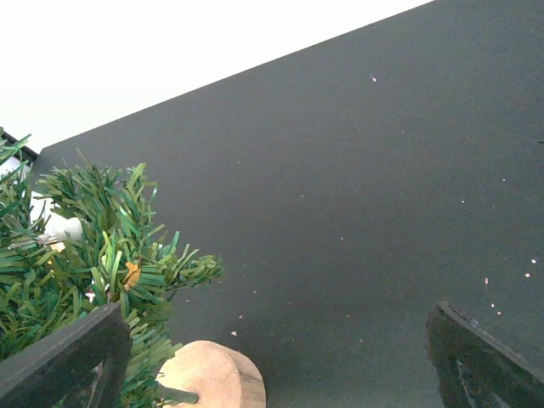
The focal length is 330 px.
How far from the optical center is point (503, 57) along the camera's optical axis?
0.393 m

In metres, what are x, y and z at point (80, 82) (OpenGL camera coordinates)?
(-0.381, 0.247, -0.667)

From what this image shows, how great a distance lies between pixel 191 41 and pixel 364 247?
46.9 cm

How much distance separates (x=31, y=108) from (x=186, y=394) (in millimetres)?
756

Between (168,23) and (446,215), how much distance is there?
51.9 cm

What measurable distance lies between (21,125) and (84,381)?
91.6cm

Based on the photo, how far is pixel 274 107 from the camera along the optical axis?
0.525 meters

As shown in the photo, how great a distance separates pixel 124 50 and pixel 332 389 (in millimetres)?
630

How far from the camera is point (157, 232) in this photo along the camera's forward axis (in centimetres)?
48.4

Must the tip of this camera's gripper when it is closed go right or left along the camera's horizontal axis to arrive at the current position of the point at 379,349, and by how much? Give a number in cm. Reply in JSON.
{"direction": "right", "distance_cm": 9.4}

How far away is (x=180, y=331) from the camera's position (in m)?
0.380

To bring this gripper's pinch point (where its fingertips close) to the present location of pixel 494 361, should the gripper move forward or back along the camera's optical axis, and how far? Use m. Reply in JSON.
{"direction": "back", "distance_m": 0.030}

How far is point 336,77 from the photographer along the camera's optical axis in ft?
1.644

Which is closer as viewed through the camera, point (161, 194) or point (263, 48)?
point (161, 194)

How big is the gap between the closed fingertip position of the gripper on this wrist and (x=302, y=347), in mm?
244

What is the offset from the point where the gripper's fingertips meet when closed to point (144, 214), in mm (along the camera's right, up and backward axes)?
(-69, 28, -81)

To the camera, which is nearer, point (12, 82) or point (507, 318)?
point (507, 318)

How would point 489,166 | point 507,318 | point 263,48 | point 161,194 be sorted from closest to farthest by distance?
point 507,318 < point 489,166 < point 161,194 < point 263,48

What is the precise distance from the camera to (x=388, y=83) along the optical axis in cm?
45.0

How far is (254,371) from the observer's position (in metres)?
0.307

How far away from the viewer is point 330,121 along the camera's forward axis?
458 mm

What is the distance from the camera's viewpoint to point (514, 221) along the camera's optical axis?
29.5 cm

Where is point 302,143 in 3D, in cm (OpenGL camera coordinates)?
(4.6, 8.5, -45.9)

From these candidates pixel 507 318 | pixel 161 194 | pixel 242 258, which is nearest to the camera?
pixel 507 318

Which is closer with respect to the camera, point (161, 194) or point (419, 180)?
point (419, 180)

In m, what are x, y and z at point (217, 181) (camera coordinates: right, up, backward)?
(-0.075, 0.035, -0.489)

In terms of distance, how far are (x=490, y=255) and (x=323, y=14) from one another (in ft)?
1.428
